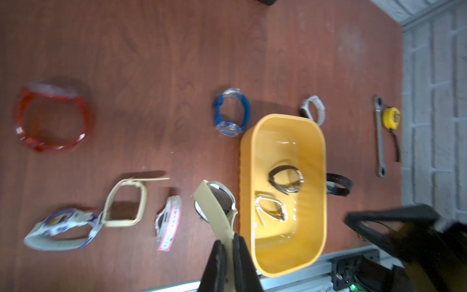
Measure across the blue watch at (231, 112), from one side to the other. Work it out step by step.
Actual span ≈ 7.0 cm
Edges: (213, 112), (250, 112)
Span in the image = 250 − 213 = 37 px
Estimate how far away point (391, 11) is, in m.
0.55
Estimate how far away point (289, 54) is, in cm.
37.1
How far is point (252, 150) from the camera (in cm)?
25.3
